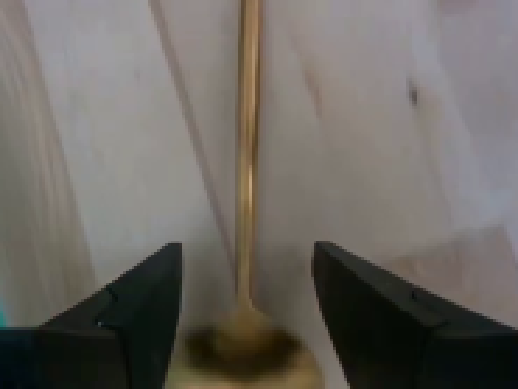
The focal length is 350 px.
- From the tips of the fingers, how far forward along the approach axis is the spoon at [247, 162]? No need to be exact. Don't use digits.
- Two centimetres
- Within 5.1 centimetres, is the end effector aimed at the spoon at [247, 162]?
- Yes
